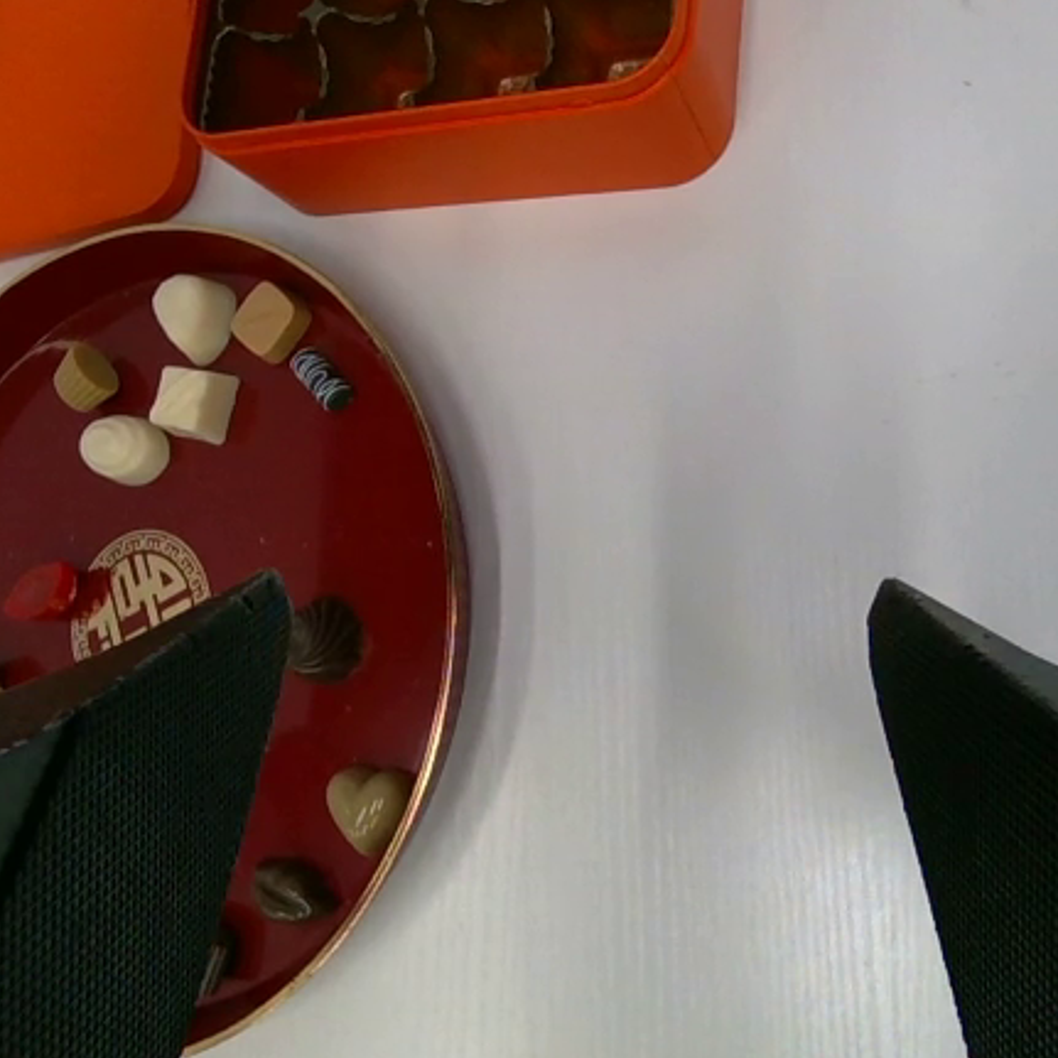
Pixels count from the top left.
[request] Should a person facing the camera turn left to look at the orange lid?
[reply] No
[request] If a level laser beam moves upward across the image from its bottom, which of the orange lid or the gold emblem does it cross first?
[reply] The gold emblem
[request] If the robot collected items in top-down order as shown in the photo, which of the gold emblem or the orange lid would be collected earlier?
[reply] The orange lid
